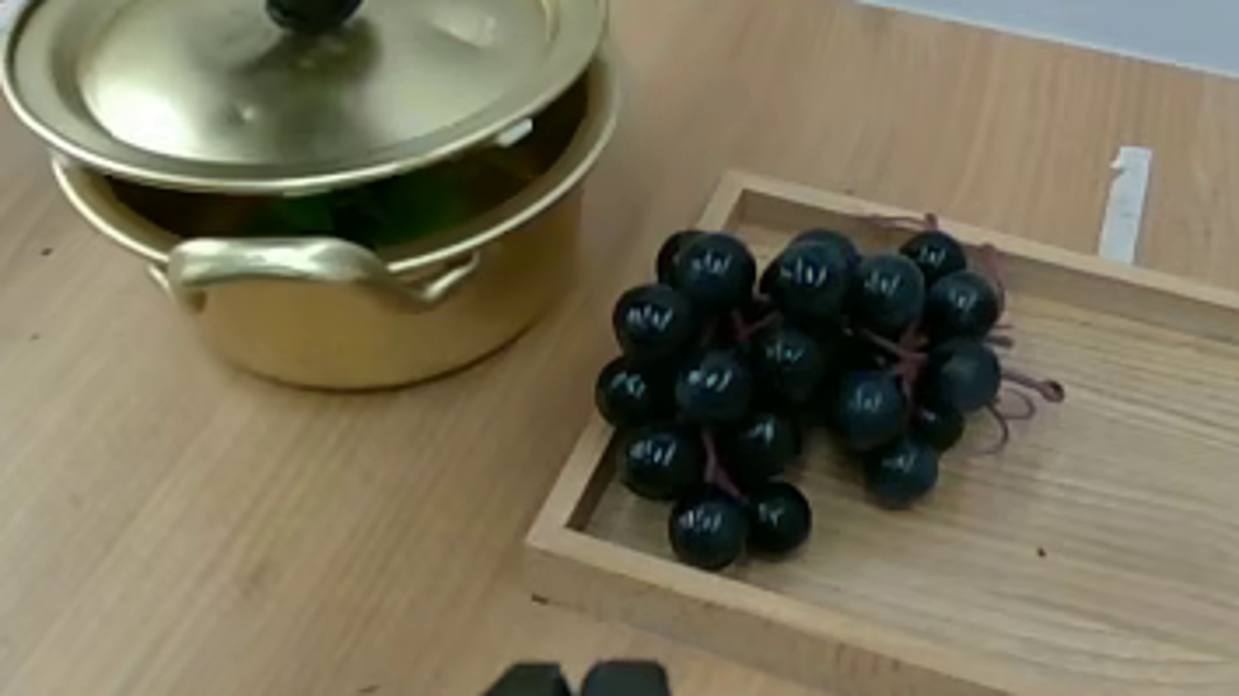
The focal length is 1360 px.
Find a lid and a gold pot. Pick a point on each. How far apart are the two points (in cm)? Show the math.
Lid: at (148, 64), depth ≈ 37.9 cm
Gold pot: at (204, 131), depth ≈ 35.9 cm
Difference in the image plane ≈ 3.3 cm
Depth difference = 37.9 − 35.9 = 2.0 cm
Distance = √(difference in the image plane² + depth difference²) = √(3.3² + 2.0²) = 3.9 cm
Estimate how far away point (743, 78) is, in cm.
52.9
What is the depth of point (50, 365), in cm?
42.0
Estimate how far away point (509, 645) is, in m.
0.36
